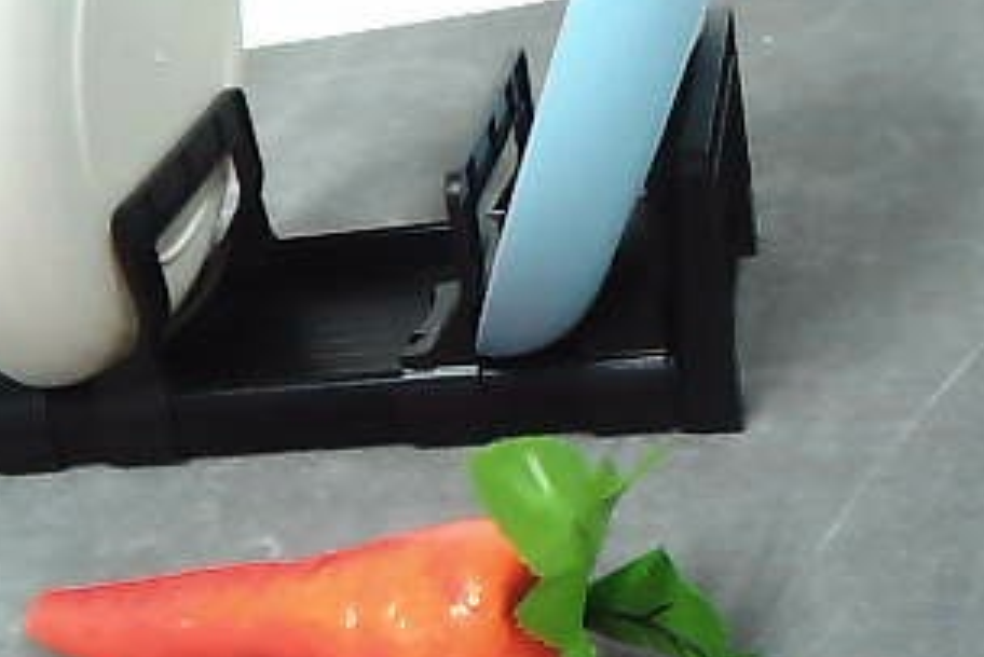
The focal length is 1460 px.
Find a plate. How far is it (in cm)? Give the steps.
Location: (629, 27)
Endpoints: (572, 5), (691, 45)
Size in pixels = sqrt((691 - 572)^2 + (45 - 5)^2) = 126 px
Real size ≈ 2.8 cm
Depth = focal length * real size / size in pixels = 1460 * 2.8 / 126 = 32.4 cm
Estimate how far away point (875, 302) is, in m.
0.432
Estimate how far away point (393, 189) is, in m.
0.585
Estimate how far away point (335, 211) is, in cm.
57.8
